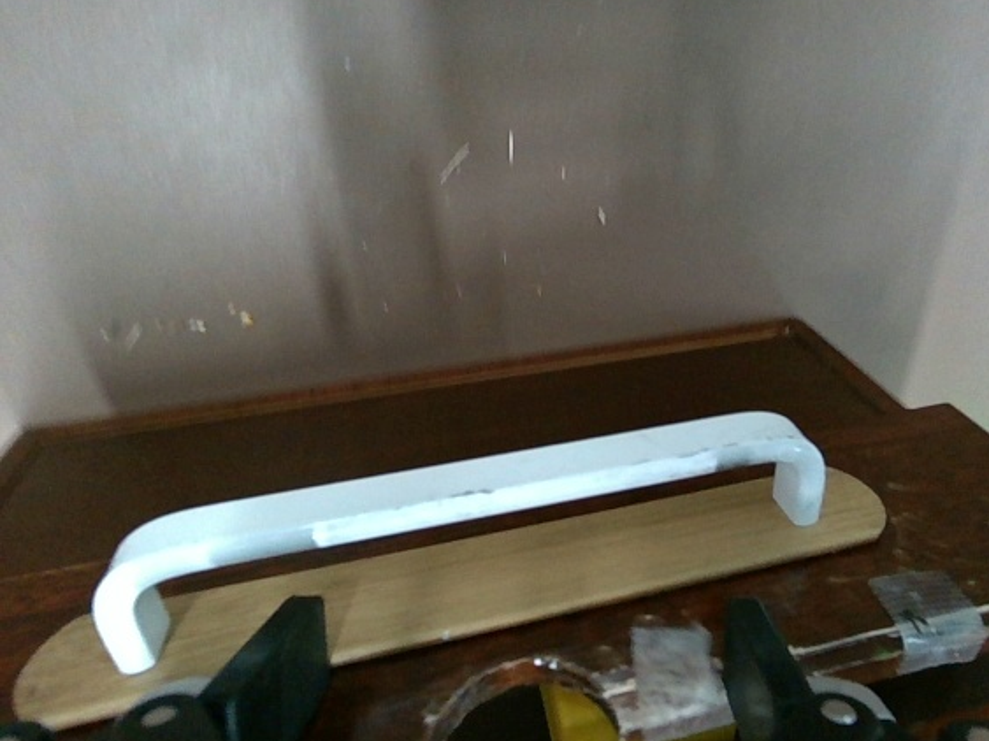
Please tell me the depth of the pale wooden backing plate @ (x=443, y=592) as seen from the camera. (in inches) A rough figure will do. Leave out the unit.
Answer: 7
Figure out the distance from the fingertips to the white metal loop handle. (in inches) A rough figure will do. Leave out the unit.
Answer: 3
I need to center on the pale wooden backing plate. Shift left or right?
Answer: left
